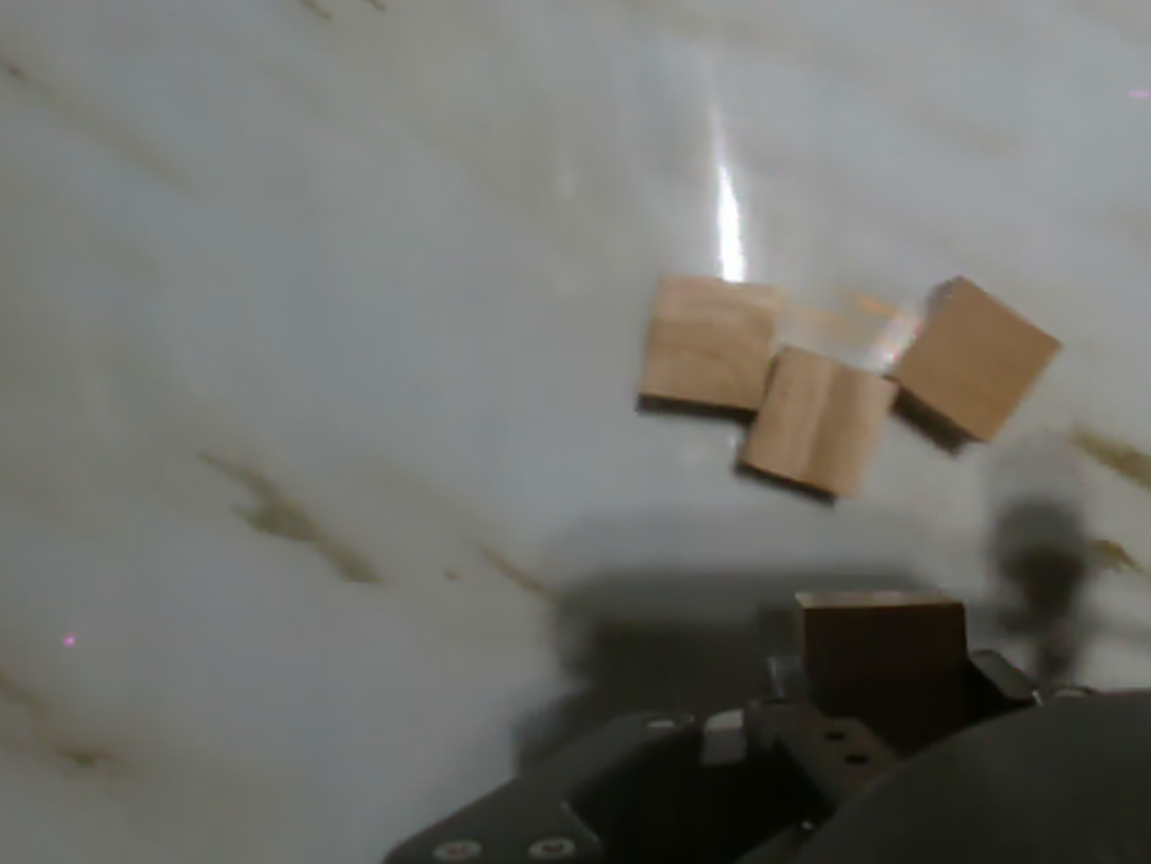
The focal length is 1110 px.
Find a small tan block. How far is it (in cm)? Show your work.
Location: (811, 445)
Edge pixels: (797, 481), (840, 364)
Span in pixels = sqrt((840 - 797)^2 + (481 - 364)^2) = 125 px
Physical span: about 3.0 cm
Distance = focal length * physical span / span in pixels = 1110 * 3.0 / 125 = 26.6 cm
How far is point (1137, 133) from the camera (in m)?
0.291
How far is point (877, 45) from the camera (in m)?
0.288
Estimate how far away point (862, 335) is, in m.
0.291
